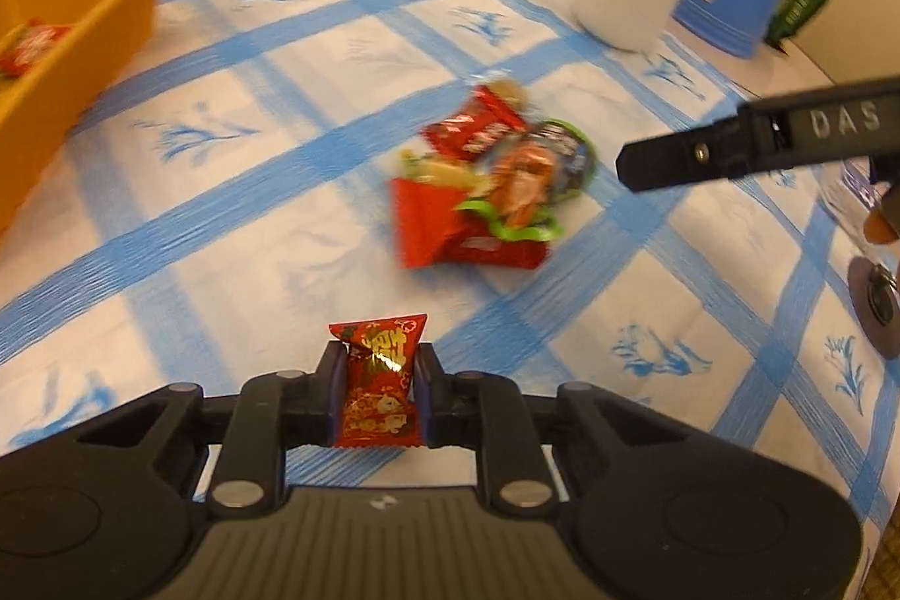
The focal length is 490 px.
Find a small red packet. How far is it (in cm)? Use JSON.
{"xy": [379, 406], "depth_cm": 13.7}
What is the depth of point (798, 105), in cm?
9.6
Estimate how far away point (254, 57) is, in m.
0.289
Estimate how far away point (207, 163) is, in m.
0.236
